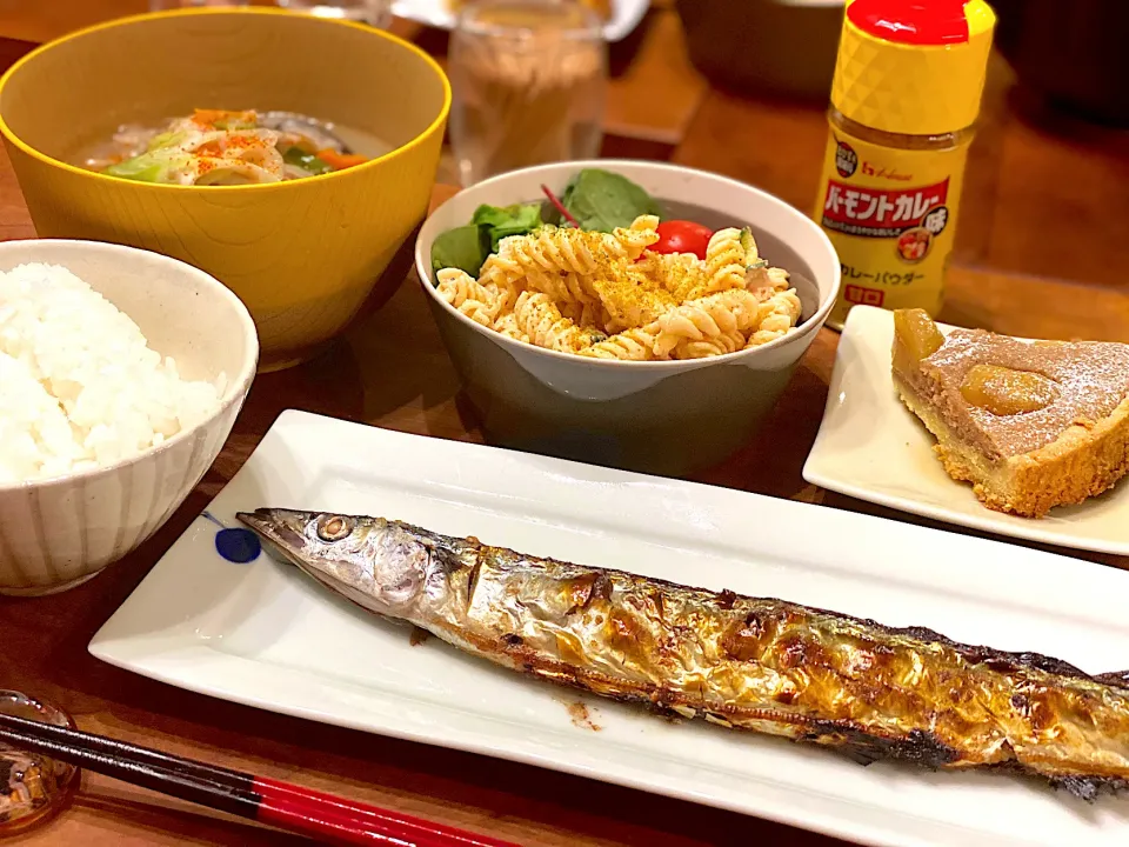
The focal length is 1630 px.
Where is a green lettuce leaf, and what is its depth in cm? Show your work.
Position in the image: (606, 200)
Endpoints: (561, 198), (660, 208)
Apparent size = √((660 - 561)² + (208 - 198)²) = 100 px
Physical size ≈ 3.4 cm
Depth = focal length × physical size / apparent size = 1630 × 3.4 / 100 = 55.4 cm
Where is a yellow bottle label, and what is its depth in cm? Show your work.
Position in the image: (889, 221)
Endpoints: (887, 148), (894, 308)
Apparent size = √((894 - 887)² + (308 - 148)²) = 160 px
Physical size ≈ 5.5 cm
Depth = focal length × physical size / apparent size = 1630 × 5.5 / 160 = 56.0 cm
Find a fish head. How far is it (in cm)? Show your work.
Position in the image: (351, 555)
Endpoints: (240, 513), (423, 584)
Apparent size = √((423 - 240)² + (584 - 513)²) = 196 px
Physical size ≈ 5.4 cm
Depth = focal length × physical size / apparent size = 1630 × 5.4 / 196 = 44.9 cm
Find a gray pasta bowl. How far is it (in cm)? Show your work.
Position in the image: (630, 389)
Endpoints: (461, 375), (835, 294)
Apparent size = √((835 - 461)² + (375 - 294)²) = 383 px
Physical size ≈ 11.7 cm
Depth = focal length × physical size / apparent size = 1630 × 11.7 / 383 = 49.8 cm
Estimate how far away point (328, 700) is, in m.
0.419
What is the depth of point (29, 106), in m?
0.526
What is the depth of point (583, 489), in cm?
48.2
